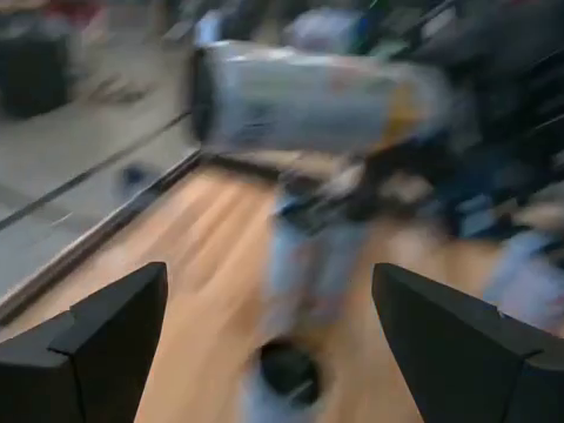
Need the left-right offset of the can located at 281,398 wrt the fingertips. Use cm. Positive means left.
-1.6
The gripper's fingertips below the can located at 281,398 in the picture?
no
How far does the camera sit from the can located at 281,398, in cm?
24.5
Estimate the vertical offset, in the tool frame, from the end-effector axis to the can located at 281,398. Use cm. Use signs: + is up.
-14.0
